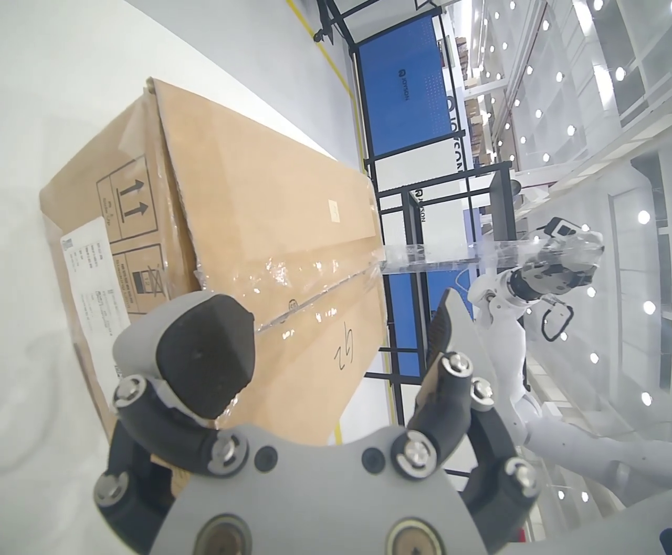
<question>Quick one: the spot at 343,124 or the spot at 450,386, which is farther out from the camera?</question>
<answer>The spot at 343,124.</answer>
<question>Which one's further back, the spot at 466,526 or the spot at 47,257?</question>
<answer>The spot at 47,257.</answer>
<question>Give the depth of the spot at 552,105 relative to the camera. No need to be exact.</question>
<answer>3459 millimeters.</answer>
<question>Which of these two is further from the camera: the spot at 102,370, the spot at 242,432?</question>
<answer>The spot at 102,370.</answer>
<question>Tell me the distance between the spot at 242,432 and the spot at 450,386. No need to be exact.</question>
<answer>57 millimeters.</answer>
